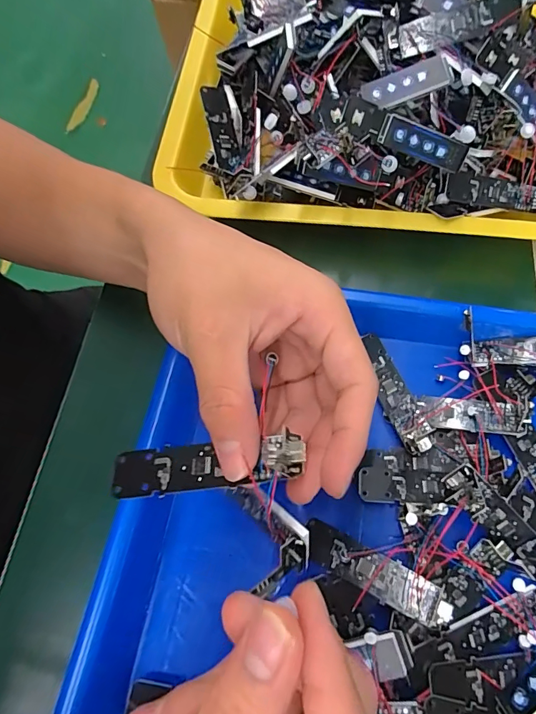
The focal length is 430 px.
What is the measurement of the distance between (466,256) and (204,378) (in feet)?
0.771

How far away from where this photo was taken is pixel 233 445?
0.166 metres

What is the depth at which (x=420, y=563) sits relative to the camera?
8.02 inches

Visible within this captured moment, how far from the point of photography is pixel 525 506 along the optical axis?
21.3 cm

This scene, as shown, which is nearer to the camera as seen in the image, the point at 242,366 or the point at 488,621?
the point at 242,366

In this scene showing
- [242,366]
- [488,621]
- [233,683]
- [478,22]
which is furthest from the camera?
[478,22]

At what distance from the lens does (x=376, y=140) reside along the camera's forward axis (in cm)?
24.6

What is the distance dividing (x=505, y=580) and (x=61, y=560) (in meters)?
0.233

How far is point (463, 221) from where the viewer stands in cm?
25.8

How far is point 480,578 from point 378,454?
0.079 m

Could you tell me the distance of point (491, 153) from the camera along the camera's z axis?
0.267 meters

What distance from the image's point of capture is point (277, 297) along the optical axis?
17.2 cm

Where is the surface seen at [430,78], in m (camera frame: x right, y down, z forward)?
(0.097, -0.160, 0.228)

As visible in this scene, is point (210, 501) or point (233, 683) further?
point (210, 501)

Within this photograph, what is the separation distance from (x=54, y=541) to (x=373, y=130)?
11.52 inches

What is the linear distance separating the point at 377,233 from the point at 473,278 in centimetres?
8.4

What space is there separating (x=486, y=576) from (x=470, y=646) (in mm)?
31

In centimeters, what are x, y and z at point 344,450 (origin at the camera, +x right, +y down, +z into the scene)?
(3.2, 3.5, 15.9)

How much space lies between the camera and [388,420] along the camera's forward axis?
242 mm

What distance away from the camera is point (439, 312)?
242mm

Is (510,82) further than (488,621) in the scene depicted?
Yes

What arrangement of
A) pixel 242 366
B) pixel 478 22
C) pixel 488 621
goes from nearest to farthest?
pixel 242 366
pixel 488 621
pixel 478 22

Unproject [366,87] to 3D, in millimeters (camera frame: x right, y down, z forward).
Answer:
(64, -163, 246)
